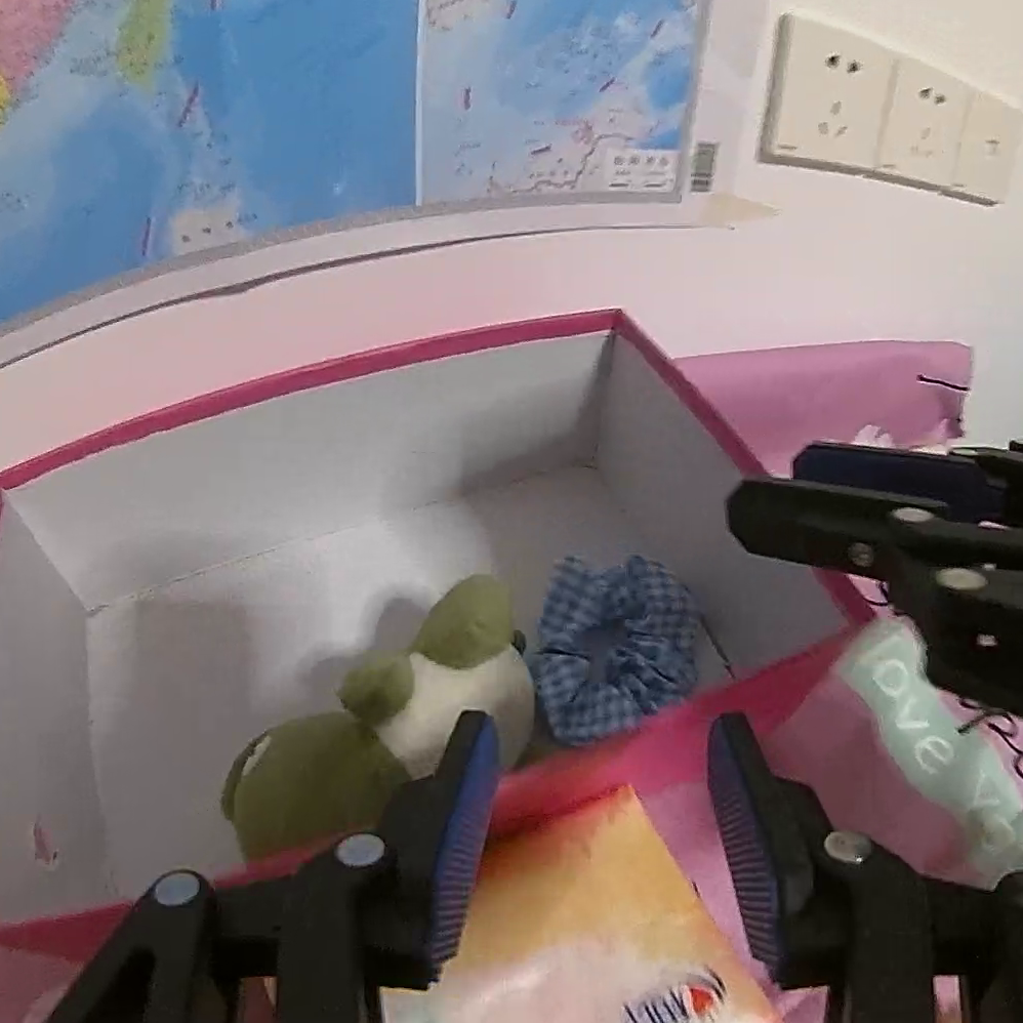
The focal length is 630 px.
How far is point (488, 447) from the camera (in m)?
0.287
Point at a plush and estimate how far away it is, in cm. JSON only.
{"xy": [315, 777], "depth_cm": 16.2}
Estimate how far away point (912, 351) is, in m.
0.418
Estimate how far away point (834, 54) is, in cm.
23.0
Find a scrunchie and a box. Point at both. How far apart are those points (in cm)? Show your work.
Scrunchie: at (645, 674), depth ≈ 24.1 cm
Box: at (183, 578), depth ≈ 25.0 cm
Difference in the image plane ≈ 21.5 cm
Depth difference = 25.0 − 24.1 = 0.9 cm
Straight-line distance = √(difference in the image plane² + depth difference²) = √(21.5² + 0.9²) = 21.5 cm
